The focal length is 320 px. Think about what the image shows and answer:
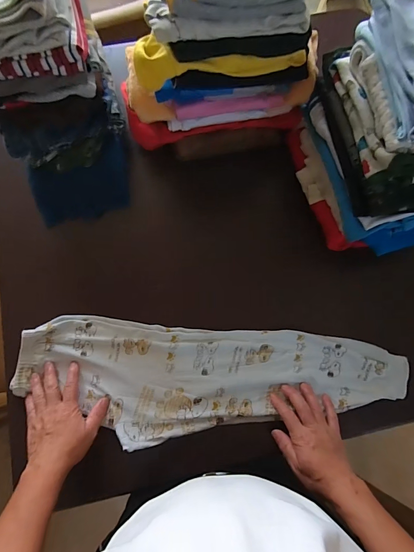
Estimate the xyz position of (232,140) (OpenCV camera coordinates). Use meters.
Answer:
(0.055, -0.299, 0.713)

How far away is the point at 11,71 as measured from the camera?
0.520 metres

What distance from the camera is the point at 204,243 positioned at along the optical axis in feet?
3.202

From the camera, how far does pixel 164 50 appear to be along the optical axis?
493 mm

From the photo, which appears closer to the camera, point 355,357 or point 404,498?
point 355,357

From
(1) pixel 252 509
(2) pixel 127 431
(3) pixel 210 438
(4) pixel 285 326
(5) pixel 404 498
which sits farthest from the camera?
(5) pixel 404 498

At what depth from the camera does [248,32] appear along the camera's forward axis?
18.61 inches

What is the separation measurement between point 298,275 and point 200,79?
56.1 centimetres

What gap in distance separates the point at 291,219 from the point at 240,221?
0.146 metres

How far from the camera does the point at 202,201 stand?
94.4cm

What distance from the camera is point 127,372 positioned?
0.607 meters

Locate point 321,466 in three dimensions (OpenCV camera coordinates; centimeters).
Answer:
(18.0, 29.9, 50.1)

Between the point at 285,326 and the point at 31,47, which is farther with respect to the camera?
the point at 285,326

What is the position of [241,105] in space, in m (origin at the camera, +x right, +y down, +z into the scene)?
(0.066, -0.325, 0.620)

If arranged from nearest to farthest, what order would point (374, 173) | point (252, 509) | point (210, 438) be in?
point (252, 509) → point (374, 173) → point (210, 438)

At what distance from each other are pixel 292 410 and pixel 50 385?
0.436m

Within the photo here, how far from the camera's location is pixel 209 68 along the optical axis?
0.521 m

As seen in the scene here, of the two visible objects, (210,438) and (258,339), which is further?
(210,438)

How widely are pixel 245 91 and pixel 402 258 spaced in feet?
1.657

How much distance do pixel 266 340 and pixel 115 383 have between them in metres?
0.298

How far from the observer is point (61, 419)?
0.531 meters

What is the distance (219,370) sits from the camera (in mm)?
609

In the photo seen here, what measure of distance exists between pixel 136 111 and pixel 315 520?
2.206 ft
